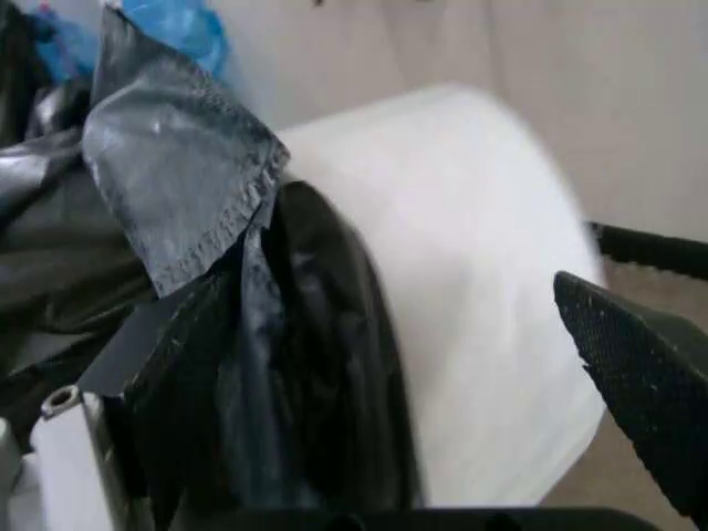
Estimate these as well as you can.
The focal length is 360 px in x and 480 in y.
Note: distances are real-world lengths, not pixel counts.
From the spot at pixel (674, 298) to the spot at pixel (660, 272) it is 3.2 centimeters.
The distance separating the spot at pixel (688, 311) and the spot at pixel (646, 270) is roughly 6.1 centimeters.
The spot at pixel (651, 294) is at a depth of 49.6 centimeters.
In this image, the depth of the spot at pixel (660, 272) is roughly 48.0 centimeters.
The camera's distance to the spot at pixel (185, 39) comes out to 65.4 centimeters.
